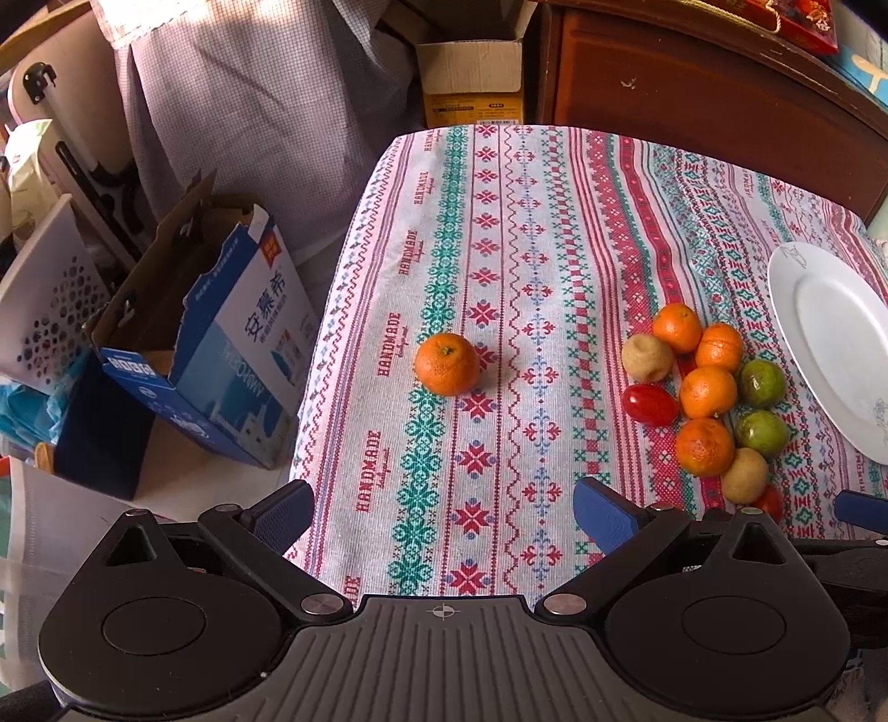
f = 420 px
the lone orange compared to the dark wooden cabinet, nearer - the lone orange
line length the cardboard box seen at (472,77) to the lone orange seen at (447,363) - 40.5 cm
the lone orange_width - 3.2 cm
